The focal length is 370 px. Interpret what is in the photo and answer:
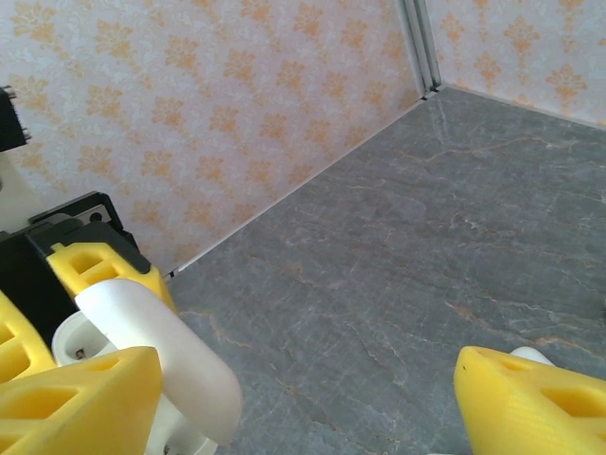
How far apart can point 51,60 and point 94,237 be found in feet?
1.702

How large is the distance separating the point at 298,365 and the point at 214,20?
0.526 metres

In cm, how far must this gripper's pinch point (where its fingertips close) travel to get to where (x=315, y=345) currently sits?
37.0

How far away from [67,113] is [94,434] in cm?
62.6

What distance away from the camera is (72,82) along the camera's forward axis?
54.3 cm

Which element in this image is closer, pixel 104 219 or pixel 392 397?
pixel 104 219

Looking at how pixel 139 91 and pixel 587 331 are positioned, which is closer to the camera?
pixel 587 331

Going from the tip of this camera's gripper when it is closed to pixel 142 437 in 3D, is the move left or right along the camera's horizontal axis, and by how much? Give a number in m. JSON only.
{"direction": "left", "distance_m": 0.038}

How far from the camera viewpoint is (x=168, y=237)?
724mm

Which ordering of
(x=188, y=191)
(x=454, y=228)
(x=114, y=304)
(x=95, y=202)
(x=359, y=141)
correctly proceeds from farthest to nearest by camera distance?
(x=359, y=141), (x=188, y=191), (x=454, y=228), (x=95, y=202), (x=114, y=304)

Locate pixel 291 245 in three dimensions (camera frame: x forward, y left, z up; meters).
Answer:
(0.590, 0.025, -0.034)

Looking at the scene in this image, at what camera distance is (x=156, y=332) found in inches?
4.07

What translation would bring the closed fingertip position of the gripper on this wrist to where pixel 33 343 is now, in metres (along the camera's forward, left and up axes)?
(0.022, 0.086, -0.002)

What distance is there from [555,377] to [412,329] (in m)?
0.352

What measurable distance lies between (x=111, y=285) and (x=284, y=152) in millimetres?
649

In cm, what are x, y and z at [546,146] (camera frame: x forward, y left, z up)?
(50.3, -32.9, 10.7)

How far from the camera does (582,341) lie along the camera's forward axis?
0.329 metres

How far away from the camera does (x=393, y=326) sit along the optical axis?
0.419 m

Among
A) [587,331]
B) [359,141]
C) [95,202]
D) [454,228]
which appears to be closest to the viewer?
[95,202]

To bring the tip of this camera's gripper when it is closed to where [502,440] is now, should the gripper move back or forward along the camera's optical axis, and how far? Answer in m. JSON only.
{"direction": "back", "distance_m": 0.021}

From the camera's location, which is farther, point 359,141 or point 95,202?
point 359,141

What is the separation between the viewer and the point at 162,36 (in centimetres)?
56.1

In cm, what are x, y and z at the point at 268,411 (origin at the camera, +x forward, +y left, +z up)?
(41.3, 4.3, -21.0)

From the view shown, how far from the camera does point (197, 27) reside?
57.5cm

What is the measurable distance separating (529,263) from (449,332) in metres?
0.117

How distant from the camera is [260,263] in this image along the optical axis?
592mm

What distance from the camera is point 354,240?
0.538 metres
